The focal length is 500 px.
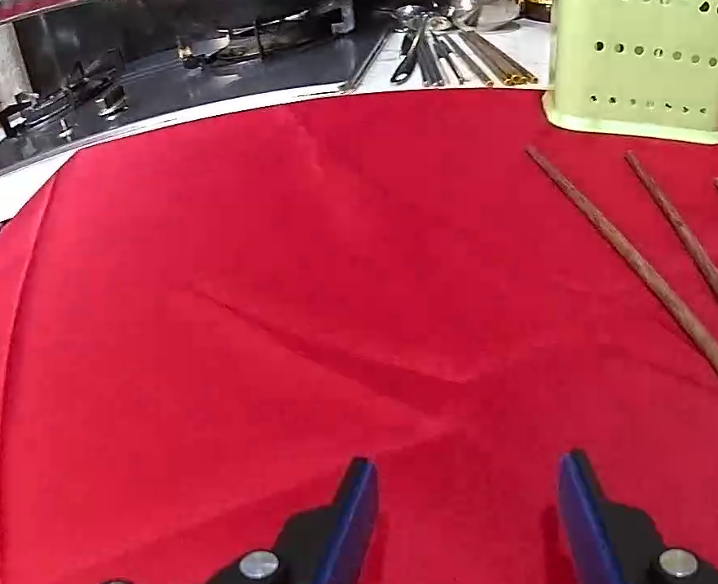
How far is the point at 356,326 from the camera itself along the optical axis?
0.684ft

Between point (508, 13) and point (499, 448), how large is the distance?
0.64m

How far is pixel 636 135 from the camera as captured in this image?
12.33 inches

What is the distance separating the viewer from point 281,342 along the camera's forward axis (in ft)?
0.69

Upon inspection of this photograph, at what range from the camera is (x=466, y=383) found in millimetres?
177

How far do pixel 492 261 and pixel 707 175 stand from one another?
17.8cm

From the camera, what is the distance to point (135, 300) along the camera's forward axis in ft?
0.83

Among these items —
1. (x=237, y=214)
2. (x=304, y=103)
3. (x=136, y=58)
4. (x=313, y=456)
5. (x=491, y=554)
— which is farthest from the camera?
(x=136, y=58)

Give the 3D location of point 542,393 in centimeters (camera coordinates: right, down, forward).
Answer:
(6.4, 3.6, 16.7)

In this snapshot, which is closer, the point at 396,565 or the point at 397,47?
the point at 396,565

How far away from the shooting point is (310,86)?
1.498ft

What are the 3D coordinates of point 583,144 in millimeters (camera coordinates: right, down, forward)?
(147, -104, 306)

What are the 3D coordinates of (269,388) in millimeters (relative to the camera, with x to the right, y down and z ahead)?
(-36, 37, 192)

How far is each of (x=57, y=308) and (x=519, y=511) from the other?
0.27m

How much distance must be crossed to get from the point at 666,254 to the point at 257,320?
0.647 ft

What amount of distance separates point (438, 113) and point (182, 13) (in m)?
0.35

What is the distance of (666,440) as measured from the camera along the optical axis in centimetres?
14.1

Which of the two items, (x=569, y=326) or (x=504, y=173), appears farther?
(x=504, y=173)

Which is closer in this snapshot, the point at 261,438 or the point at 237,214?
the point at 261,438

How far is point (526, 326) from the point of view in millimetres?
192

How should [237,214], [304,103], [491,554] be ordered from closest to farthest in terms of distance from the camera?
[491,554] < [237,214] < [304,103]

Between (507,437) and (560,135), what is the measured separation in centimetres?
24.6

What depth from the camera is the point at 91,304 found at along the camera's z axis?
26.0cm
